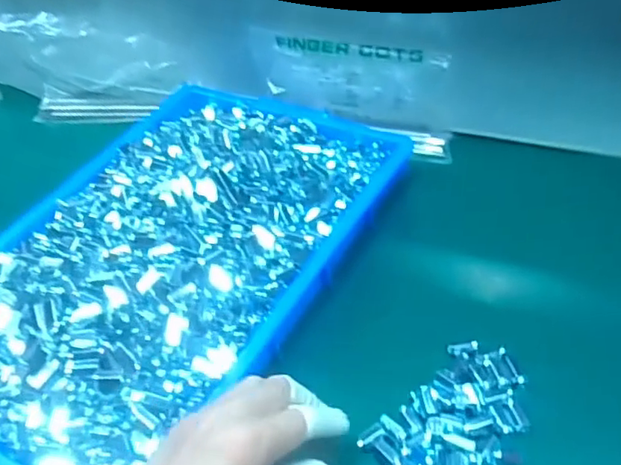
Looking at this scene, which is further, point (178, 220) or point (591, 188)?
point (591, 188)

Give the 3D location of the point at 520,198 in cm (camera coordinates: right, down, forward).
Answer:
(21.2, -3.4, 59.4)

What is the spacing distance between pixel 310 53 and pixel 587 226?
32.3 cm

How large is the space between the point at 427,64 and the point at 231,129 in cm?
20.0

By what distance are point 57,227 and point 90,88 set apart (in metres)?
0.28

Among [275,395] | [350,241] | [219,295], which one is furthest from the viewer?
[350,241]

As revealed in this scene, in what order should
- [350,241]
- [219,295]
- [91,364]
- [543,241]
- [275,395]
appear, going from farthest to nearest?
1. [543,241]
2. [350,241]
3. [219,295]
4. [91,364]
5. [275,395]

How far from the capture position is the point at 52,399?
0.40 meters

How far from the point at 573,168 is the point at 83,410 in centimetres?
47.4

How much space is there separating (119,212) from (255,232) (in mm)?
115

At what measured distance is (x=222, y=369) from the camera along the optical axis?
41.5 cm

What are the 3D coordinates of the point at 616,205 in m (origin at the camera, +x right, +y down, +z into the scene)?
(0.283, -0.025, 0.543)

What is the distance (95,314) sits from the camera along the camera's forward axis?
0.42 metres

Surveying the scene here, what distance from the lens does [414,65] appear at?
57.4 cm

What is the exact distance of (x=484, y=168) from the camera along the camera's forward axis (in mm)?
607

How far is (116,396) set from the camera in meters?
0.40

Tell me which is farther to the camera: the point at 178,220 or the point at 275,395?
the point at 178,220

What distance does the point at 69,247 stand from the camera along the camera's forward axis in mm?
467

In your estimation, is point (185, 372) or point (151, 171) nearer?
point (185, 372)

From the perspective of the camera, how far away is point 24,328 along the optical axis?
1.417 ft

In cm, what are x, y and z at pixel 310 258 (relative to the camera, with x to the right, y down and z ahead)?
(0.0, 2.1, 47.8)

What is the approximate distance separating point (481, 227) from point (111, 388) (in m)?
0.39

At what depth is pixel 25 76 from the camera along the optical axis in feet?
2.70
